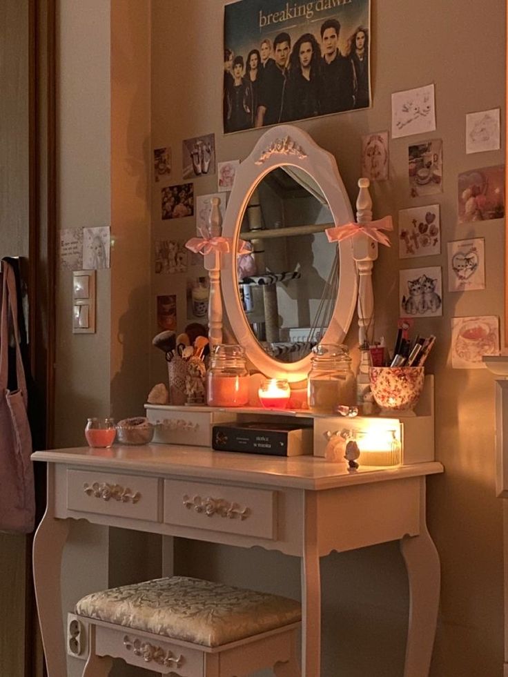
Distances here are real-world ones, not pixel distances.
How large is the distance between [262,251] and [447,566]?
904 millimetres

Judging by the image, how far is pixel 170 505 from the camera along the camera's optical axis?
205 cm

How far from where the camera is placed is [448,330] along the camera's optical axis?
2.12 meters

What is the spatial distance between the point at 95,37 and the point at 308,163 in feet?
2.65

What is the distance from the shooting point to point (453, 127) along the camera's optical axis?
83.7 inches

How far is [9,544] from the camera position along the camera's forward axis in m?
2.75

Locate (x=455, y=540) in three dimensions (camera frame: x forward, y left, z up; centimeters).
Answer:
(211, -45, -45)

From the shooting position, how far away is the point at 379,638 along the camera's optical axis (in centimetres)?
223

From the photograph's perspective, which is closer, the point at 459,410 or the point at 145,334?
the point at 459,410

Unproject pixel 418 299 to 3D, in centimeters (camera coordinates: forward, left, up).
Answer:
(217, -38, 9)

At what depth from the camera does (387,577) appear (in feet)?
7.29

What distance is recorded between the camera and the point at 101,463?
85.0 inches

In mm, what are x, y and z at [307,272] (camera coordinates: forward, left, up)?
(2340, -133, 163)

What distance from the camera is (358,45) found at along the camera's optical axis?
7.50 ft

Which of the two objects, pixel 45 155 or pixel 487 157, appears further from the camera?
pixel 45 155

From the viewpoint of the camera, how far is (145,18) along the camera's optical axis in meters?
2.75

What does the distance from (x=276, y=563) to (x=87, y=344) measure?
2.67 feet

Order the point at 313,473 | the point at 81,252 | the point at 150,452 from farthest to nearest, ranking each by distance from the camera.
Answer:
the point at 81,252, the point at 150,452, the point at 313,473

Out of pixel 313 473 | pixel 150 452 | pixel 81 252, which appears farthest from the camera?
pixel 81 252

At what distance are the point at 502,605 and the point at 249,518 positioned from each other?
594mm

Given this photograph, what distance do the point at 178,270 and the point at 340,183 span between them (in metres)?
0.62

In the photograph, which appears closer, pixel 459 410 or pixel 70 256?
pixel 459 410

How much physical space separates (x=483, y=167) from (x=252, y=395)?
0.81 metres
